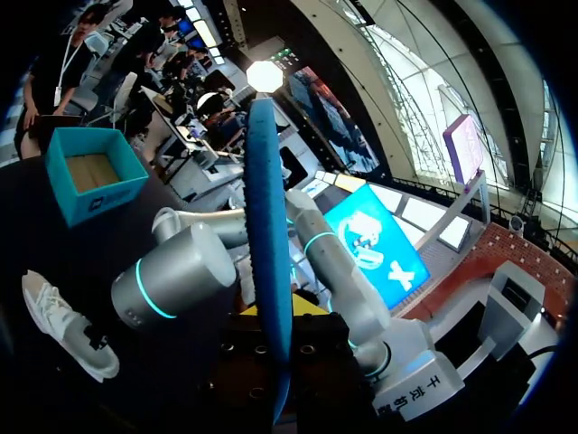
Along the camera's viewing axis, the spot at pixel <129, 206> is 57.0cm out.
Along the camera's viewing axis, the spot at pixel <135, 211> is 59.7cm out.
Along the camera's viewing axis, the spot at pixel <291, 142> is 683.0cm out.
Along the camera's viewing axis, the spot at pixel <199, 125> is 218.2cm out.
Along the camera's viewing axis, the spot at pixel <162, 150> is 214.1cm out.
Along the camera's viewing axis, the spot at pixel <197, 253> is 19.7cm out.
